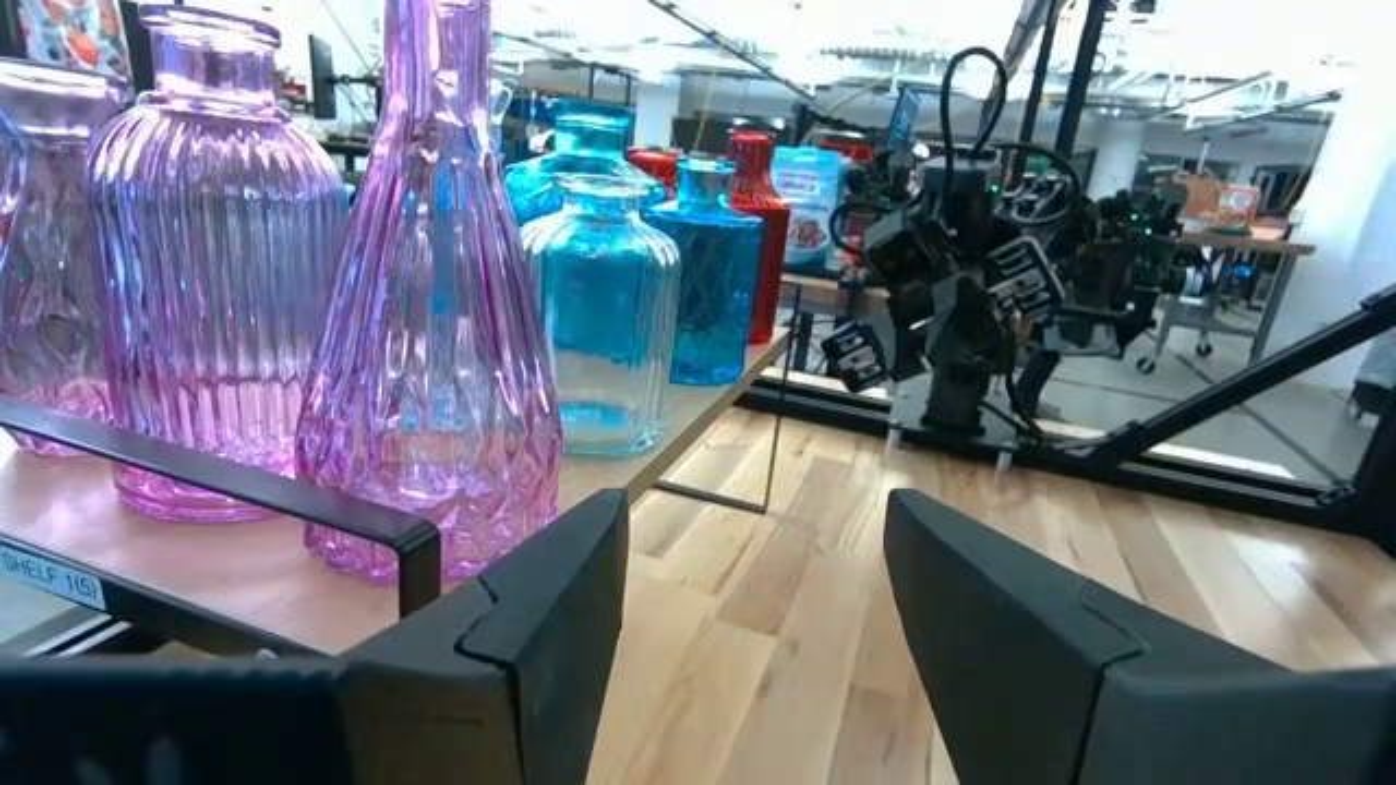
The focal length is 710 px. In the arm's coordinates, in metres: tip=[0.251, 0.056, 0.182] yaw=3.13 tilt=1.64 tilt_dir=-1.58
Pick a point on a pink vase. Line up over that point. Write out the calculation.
Pink vase: pixel (428, 435)
Going straight down, the gripper lands: below the picture
Offset right in the picture ≈ -0.076 m
Offset up in the picture ≈ 0.060 m
Picture right, in the arm's axes = (cos(yaw), sin(yaw)) = (cos(3.13), sin(3.13)) = (-1.000, 0.012)
Picture up, in the arm's axes = (-sin(yaw), cos(yaw)) = (-0.012, -1.000)
Move = offset right × picture right + offset up × picture up = -0.076 × (-1.000, 0.012) + 0.060 × (-0.012, -1.000) = (0.075, -0.061) m
Goal = tip + move = (0.251, 0.056) + (0.075, -0.061) = (0.326, -0.005) m
Distance to move = √(0.075² + (-0.061)²) = 0.097 m
Lined up to begin with (within 0.02 m)? 0.097 ≥ 0.02, so no
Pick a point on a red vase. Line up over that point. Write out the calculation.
Red vase: pixel (757, 145)
Going straight down, the gripper lands: below the picture
Offset right in the picture ≈ 0.014 m
Offset up in the picture ≈ 0.347 m
Picture right, in the arm's axes = (cos(yaw), sin(yaw)) = (cos(3.13), sin(3.13)) = (-1.000, 0.012)
Picture up, in the arm's axes = (-sin(yaw), cos(yaw)) = (-0.012, -1.000)
Move = offset right × picture right + offset up × picture up = 0.014 × (-1.000, 0.012) + 0.347 × (-0.012, -1.000) = (-0.018, -0.347) m
Goal = tip + move = (0.251, 0.056) + (-0.018, -0.347) = (0.233, -0.291) m
Distance to move = √((-0.018)² + (-0.347)²) = 0.347 m
Lined up to begin with (within 0.02 m)? 0.347 ≥ 0.02, so no
